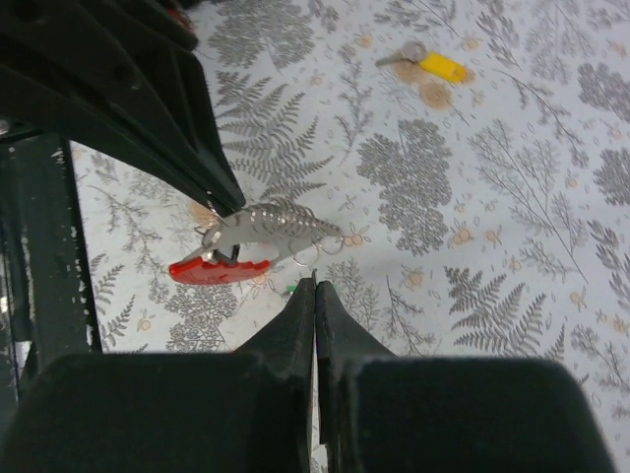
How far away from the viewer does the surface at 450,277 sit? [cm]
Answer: About 33.2 cm.
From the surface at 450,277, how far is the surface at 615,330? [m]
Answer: The distance is about 0.146 m.
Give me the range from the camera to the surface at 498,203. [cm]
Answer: Roughly 34.8 cm.
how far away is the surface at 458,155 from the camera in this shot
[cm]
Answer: About 35.8 cm from the camera.
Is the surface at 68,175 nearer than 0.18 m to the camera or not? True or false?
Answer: false
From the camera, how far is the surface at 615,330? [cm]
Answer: Roughly 32.3 cm.
